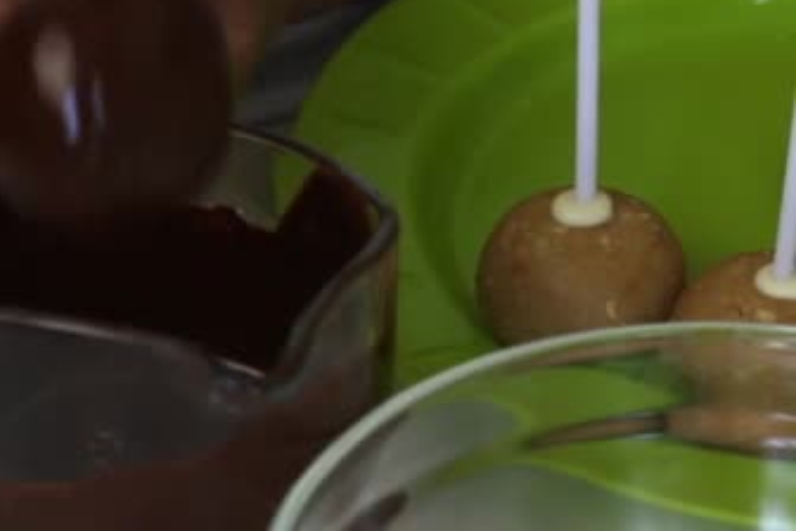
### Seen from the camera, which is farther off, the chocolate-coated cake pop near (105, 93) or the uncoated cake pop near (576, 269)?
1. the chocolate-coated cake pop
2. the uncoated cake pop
2

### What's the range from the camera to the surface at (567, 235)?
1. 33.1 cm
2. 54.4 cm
2

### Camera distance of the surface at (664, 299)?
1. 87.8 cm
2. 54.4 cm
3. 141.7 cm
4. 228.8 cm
2

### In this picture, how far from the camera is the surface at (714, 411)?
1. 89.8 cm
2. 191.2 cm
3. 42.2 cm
3

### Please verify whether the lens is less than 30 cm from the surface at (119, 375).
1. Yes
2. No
2

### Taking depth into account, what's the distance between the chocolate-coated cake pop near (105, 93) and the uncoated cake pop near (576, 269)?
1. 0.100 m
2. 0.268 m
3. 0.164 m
3

